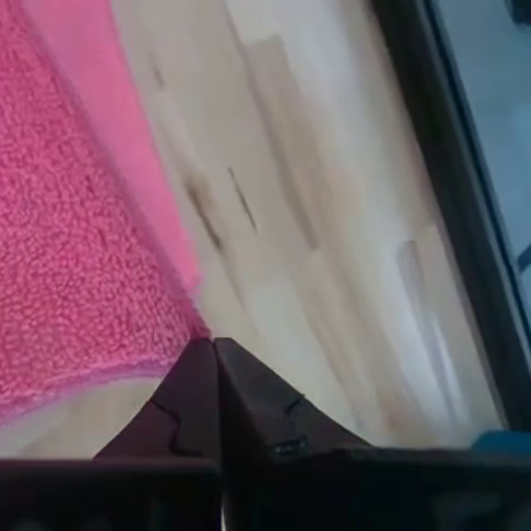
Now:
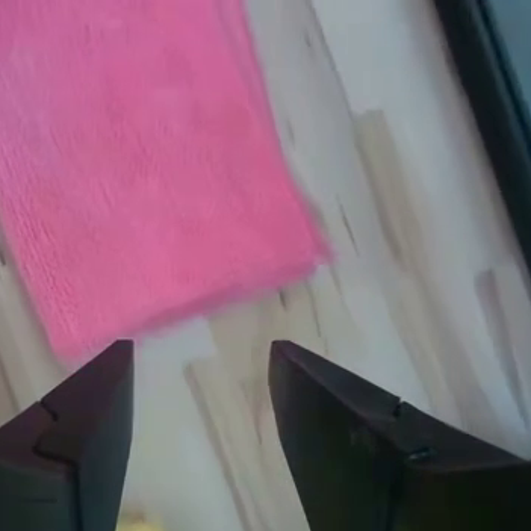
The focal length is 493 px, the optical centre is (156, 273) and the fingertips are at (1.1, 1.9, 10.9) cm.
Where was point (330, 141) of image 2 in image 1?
[213, 83]
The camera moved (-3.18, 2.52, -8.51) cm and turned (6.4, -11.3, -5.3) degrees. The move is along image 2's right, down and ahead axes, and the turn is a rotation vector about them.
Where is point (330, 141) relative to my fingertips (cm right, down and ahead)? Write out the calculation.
In image 1: (213, 83)
Lens distortion: small
With the camera's turn undone = (213, 83) rotated by (-6.4, 11.3, 5.3) degrees = (327, 147)
Disparity in y = 147 - 141 = 6 px, too small to triangulate
Depth: about 27.8 cm
Right of the camera = (x - centre x) * depth / focal length = (330 - 156) * 27.8 / 493 = 9.8 cm
Down from the camera = (y - centre y) * depth / focal length = (141 - 273) * 27.8 / 493 = -7.4 cm
Offset = (right, down, depth) - fingertips = (9.8, -7.4, 27.8) - (1.1, 1.9, 10.9) = (8.7, -9.3, 16.9) cm
Between the fingers? no
